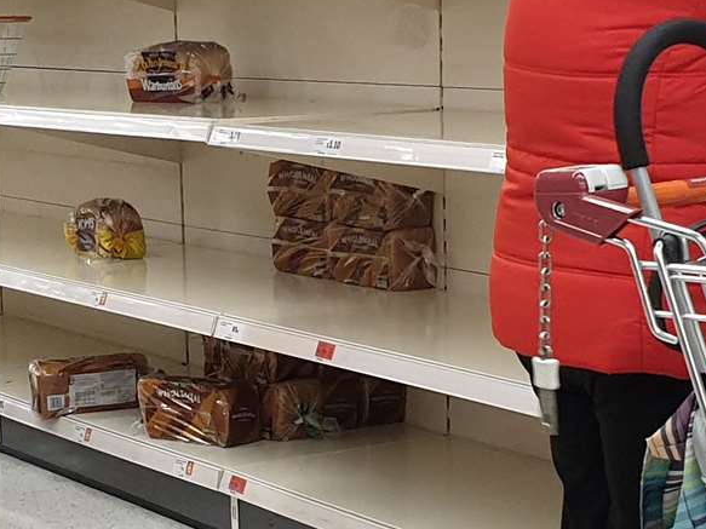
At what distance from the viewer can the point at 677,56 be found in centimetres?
221

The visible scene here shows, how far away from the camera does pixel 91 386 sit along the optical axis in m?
4.94

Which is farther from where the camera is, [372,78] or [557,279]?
[372,78]

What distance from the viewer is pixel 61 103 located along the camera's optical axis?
5.28 metres

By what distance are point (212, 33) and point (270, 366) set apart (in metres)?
1.18

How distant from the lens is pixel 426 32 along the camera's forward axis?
4451 mm

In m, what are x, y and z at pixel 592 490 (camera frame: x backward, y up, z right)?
(-2.48, -0.31, 0.33)

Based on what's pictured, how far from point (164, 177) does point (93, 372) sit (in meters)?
0.87

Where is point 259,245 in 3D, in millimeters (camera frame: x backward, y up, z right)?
(-5157, 56, -264)

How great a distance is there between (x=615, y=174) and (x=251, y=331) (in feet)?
7.60

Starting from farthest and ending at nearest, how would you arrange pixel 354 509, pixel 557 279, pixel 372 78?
1. pixel 372 78
2. pixel 354 509
3. pixel 557 279

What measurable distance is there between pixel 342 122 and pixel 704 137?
6.09 feet

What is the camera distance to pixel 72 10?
600 centimetres

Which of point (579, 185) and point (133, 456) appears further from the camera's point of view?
point (133, 456)

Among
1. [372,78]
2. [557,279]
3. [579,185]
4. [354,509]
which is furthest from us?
[372,78]

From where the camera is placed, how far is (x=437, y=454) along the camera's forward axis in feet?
14.0

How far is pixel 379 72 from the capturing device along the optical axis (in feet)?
15.2

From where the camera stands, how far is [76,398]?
4.91 metres

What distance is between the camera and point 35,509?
471 centimetres

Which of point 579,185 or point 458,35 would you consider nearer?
point 579,185

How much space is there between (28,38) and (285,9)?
1.54 m

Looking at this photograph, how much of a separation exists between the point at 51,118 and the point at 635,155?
3.25 metres

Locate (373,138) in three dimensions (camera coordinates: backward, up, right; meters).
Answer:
(-3.63, 0.25, 0.04)
